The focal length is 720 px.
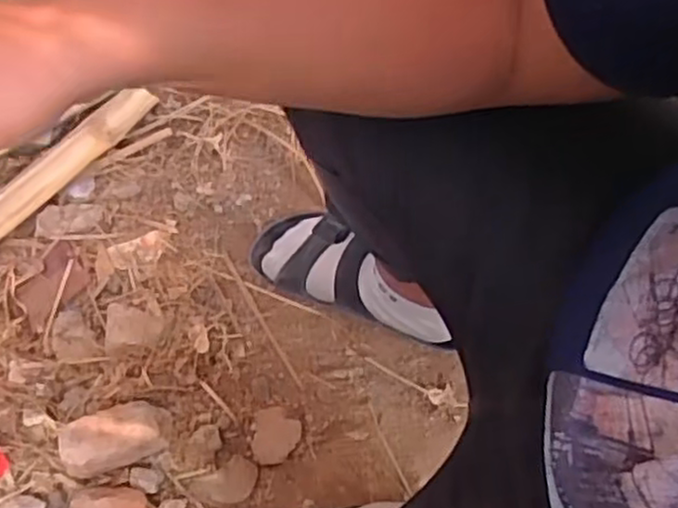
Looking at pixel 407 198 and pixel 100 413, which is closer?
pixel 407 198

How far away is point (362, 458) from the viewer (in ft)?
2.63

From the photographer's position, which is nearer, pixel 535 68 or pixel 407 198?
pixel 535 68

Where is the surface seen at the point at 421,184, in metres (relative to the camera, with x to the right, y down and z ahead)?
(0.057, -0.048, 0.499)

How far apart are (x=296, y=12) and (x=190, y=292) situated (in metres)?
0.53

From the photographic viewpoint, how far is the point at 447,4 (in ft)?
1.16

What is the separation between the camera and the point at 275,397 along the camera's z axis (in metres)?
0.81

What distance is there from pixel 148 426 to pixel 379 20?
1.707ft

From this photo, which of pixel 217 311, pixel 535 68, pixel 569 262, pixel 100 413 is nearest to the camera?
pixel 535 68

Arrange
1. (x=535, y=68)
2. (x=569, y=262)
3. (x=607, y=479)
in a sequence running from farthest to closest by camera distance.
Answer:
(x=569, y=262) → (x=535, y=68) → (x=607, y=479)

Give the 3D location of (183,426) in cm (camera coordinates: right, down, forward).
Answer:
(-16.8, 18.6, 77.0)

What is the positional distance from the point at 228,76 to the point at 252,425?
533mm

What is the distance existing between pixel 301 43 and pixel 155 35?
69 mm

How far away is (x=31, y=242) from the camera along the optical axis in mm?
822

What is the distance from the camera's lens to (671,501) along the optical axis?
308mm

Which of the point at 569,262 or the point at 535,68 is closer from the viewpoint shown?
the point at 535,68

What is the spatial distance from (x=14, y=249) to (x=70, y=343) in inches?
5.25

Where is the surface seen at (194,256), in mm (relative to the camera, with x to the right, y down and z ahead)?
(-171, 3, 844)

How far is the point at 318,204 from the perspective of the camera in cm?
89.3

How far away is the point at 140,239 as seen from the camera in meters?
0.84

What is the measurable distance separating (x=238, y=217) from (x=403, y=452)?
33.8 centimetres

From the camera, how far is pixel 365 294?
2.502 ft

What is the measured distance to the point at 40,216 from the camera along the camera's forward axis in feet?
2.70
